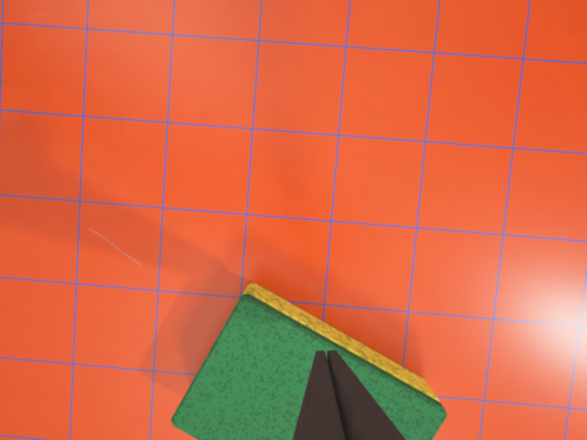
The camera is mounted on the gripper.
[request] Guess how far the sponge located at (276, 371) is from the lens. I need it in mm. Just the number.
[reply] 127
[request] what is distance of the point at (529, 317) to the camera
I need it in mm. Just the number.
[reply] 148
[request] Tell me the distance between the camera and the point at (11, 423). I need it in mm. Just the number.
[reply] 157
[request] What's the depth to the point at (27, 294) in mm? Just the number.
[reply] 153
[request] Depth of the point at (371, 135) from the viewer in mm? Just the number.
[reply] 145
